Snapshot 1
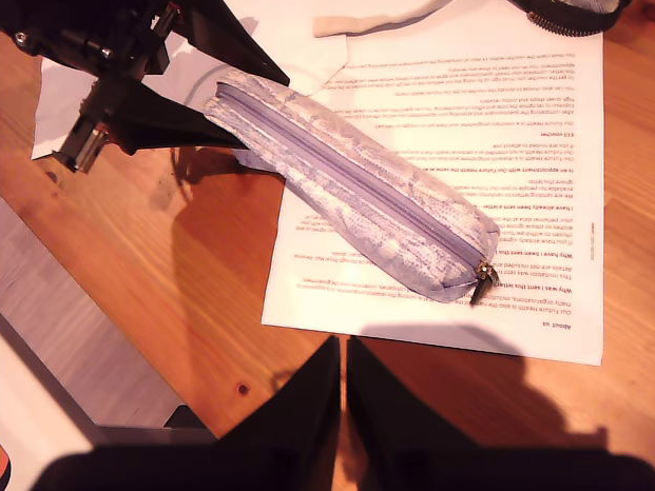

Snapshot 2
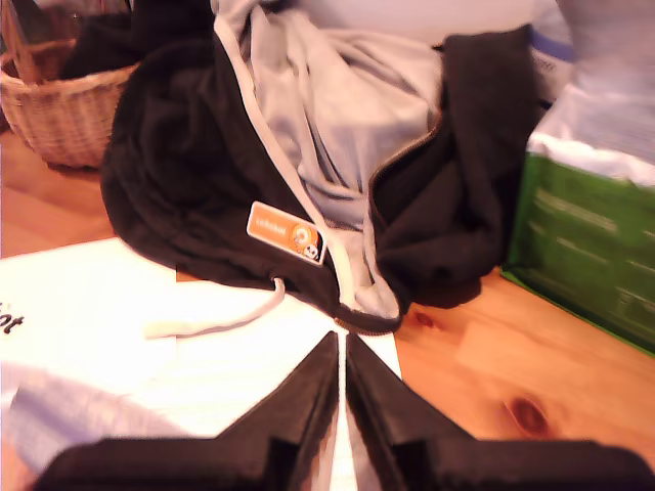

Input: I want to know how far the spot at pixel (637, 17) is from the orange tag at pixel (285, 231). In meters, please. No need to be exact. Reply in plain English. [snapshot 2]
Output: Measured point to point, the spot at pixel (637, 17) and the orange tag at pixel (285, 231) are 0.32 m apart.
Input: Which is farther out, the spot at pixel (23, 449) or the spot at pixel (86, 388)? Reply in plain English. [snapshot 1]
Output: Seen from the camera, of the spot at pixel (23, 449) and the spot at pixel (86, 388) the further one is the spot at pixel (86, 388).
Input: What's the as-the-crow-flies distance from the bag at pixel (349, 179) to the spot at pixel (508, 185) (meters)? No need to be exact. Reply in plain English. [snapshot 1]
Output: The direct distance between the bag at pixel (349, 179) and the spot at pixel (508, 185) works out to 0.11 m.
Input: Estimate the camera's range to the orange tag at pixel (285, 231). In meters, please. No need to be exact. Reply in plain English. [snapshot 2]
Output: The distance from the camera to the orange tag at pixel (285, 231) is 0.47 m.
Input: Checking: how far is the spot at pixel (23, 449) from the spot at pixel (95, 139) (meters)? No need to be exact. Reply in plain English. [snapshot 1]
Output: The spot at pixel (23, 449) and the spot at pixel (95, 139) are 0.24 m apart.
